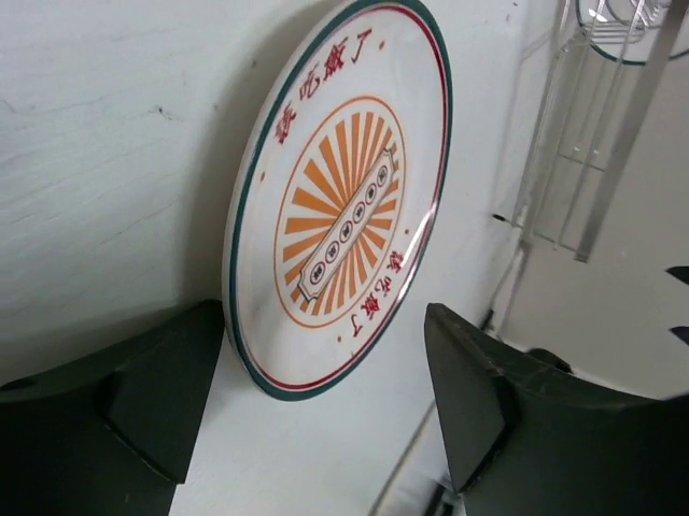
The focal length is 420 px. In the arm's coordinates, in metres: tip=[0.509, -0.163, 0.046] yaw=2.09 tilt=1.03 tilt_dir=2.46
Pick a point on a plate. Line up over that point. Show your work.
Plate: at (336, 198)
Spot straight below the gripper: (262, 285)
Error right in the picture ~ 0.051 m
Error up in the picture ~ 0.017 m
Picture right, in the arm's axes = (cos(yaw), sin(yaw)) = (cos(2.09), sin(2.09)) = (-0.496, 0.868)
Picture up, in the arm's axes = (-sin(yaw), cos(yaw)) = (-0.868, -0.496)
Move = error right * picture right + error up * picture up = 0.051 * (-0.496, 0.868) + 0.017 * (-0.868, -0.496) = (-0.040, 0.036) m
Goal = tip + move = (0.509, -0.163) + (-0.040, 0.036) = (0.469, -0.127) m
Length of the move = sqrt((-0.040)**2 + 0.036**2) = 0.054 m
Lined up already (within 0.02 m)? 0.054 >= 0.02, so no
